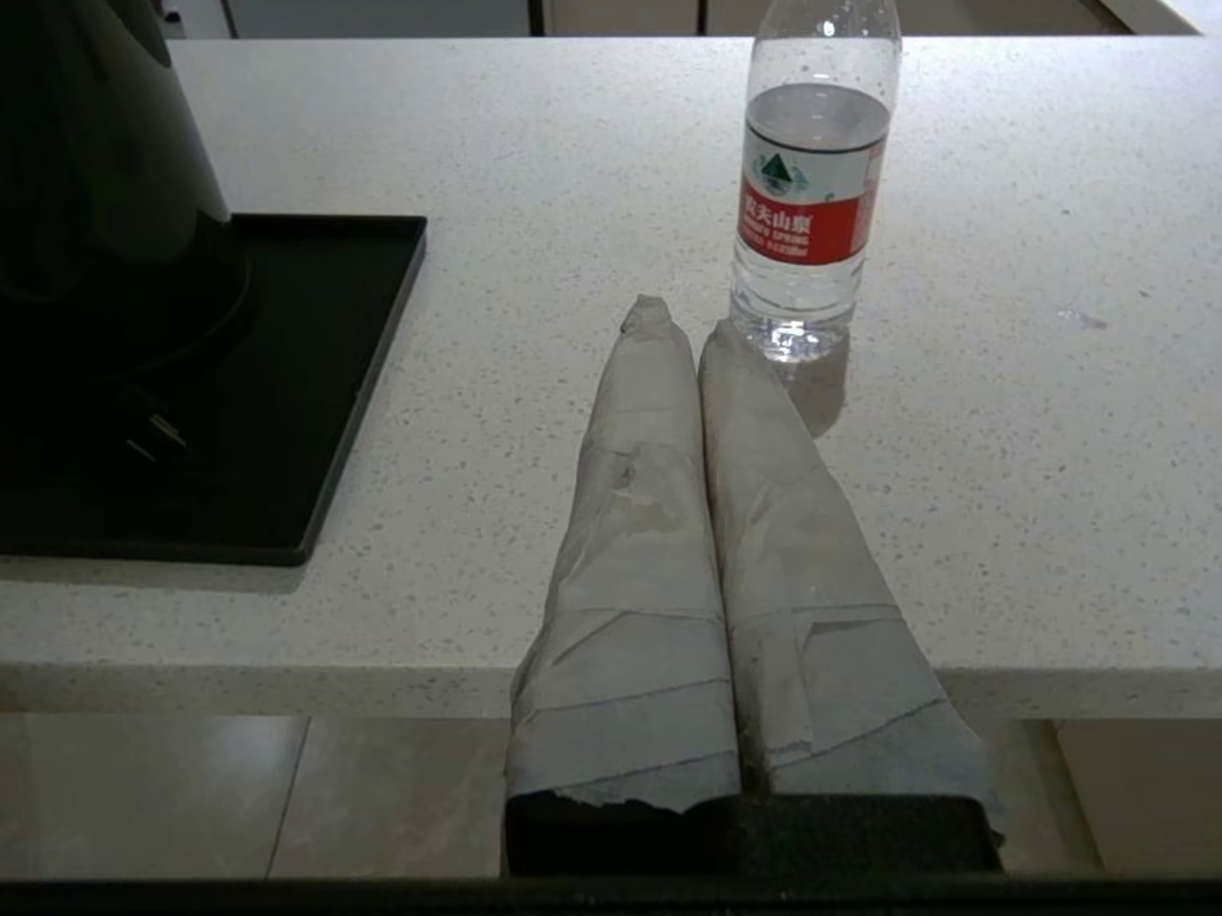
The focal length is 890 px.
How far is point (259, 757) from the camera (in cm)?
118.4
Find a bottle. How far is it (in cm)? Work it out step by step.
Location: (826, 54)
Endpoints: (745, 129), (884, 145)
Size in the image = √((884 - 745)² + (145 - 129)²) = 140 px
Real size ≈ 5.8 cm
Distance = focal length × real size / size in the image = 890 × 5.8 / 140 = 36.9 cm
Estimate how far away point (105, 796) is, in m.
1.15
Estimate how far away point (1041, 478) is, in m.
0.39
